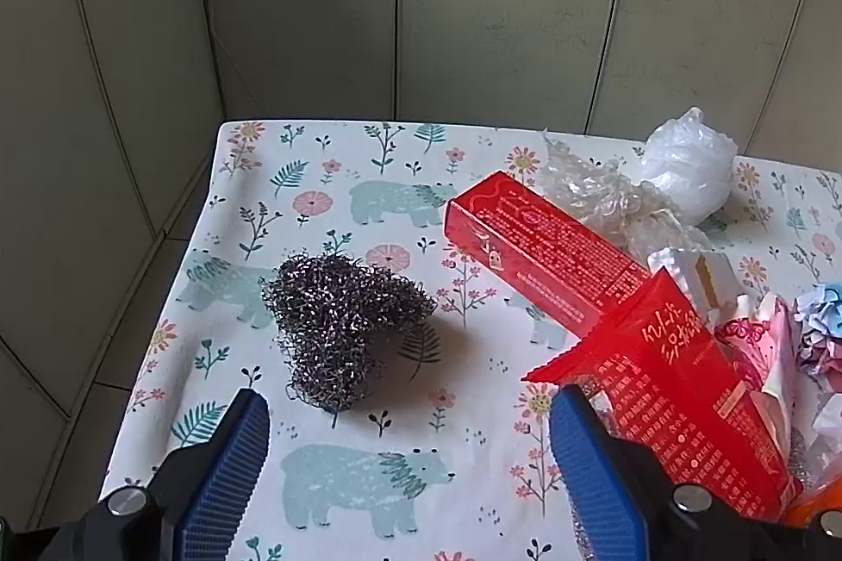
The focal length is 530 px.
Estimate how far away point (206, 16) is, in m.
0.923
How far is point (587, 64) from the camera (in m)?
0.940
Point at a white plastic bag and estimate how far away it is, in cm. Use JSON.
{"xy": [686, 159], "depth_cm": 27.4}
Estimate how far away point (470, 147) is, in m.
0.330
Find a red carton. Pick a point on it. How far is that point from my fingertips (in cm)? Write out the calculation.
Where the fingertips would meet: at (411, 400), depth ≈ 13.1 cm
Red carton: at (533, 246), depth ≈ 25.0 cm
Ahead = object depth - fingertip depth = 25.0 - 13.1 = 11.9 cm
Right of the fingertips ≈ 5.8 cm
Down from the fingertips ≈ -4.3 cm
Straight-line distance = sqrt(ahead^2 + right^2 + down^2) = sqrt(11.9^2 + 5.8^2 + (-4.3)^2) = 13.9 cm
